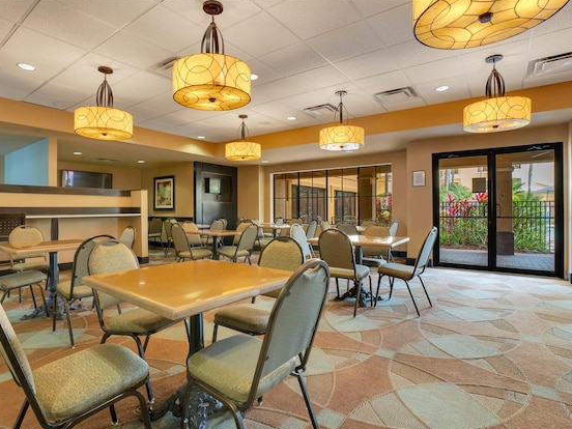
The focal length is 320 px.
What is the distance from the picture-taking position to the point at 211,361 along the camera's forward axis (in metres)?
1.44

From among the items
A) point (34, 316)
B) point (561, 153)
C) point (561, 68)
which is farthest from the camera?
point (561, 153)

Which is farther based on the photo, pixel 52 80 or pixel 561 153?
pixel 561 153

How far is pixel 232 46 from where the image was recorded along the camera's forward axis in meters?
3.49

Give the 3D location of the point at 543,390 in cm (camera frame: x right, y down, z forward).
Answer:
(167, 114, 215)

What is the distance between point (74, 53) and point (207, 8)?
1.89 metres

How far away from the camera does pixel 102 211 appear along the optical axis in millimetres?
6434

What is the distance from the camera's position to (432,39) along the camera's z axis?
2.04 meters

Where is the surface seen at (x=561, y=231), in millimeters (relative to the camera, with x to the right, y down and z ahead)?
(4675, 292, 5642)

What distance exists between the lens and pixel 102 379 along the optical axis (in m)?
1.31

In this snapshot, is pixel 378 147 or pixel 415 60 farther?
pixel 378 147

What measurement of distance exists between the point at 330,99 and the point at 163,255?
5721 millimetres

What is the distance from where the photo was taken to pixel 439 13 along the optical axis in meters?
1.75

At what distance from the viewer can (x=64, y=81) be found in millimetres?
4279

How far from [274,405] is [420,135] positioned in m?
5.79

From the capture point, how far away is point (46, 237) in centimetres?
582

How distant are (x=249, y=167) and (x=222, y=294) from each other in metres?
9.21

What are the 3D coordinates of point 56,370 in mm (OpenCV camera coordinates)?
(-1018, 691, 1369)

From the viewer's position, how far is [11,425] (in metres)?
1.69

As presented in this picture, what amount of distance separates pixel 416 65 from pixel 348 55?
955 mm

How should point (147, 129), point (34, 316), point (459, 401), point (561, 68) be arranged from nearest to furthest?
point (459, 401), point (34, 316), point (561, 68), point (147, 129)

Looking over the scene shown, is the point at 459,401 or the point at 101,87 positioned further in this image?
the point at 101,87

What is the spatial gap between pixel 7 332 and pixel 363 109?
582 cm
